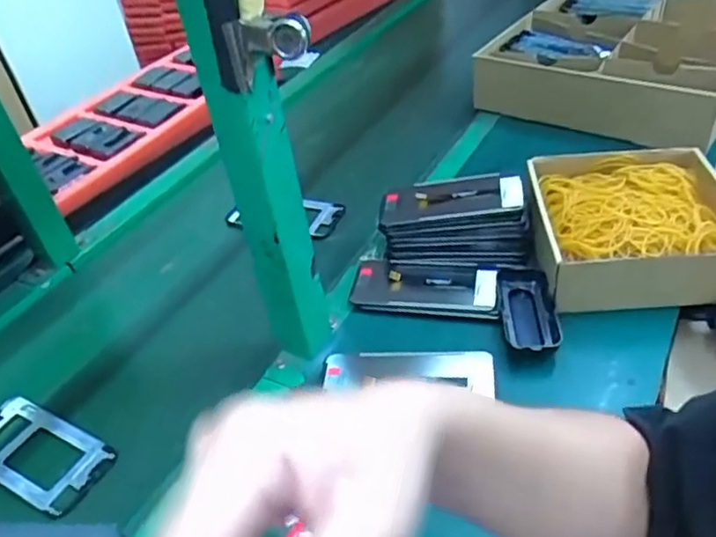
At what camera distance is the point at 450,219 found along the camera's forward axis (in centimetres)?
68.2

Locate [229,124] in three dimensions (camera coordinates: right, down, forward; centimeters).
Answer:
(-9.7, -10.8, 46.8)

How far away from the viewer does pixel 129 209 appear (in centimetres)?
82.5

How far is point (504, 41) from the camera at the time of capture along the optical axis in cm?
101.7

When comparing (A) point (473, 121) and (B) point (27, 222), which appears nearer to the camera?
(B) point (27, 222)

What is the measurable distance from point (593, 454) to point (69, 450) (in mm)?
486

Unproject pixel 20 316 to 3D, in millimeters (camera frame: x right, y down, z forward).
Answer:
(-426, 61, 785)

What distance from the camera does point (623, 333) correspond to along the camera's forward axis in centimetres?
62.1

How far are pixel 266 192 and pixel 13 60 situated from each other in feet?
5.49

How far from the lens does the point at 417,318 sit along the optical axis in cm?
66.1

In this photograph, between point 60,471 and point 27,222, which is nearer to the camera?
point 60,471

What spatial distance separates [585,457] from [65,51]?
77.93 inches

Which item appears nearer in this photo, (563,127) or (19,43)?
(563,127)

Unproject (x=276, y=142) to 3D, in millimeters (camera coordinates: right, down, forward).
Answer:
(-63, -99, 487)

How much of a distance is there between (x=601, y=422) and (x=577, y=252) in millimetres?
289

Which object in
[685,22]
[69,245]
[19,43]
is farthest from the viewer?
[19,43]

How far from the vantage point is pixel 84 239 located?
2.772 ft

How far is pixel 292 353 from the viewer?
0.63 m

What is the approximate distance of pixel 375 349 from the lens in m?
0.61

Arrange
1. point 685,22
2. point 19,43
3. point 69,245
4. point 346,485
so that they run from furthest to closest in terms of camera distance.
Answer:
point 19,43
point 685,22
point 69,245
point 346,485

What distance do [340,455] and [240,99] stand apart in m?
0.30

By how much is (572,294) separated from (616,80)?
382mm

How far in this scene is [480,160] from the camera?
40.43 inches
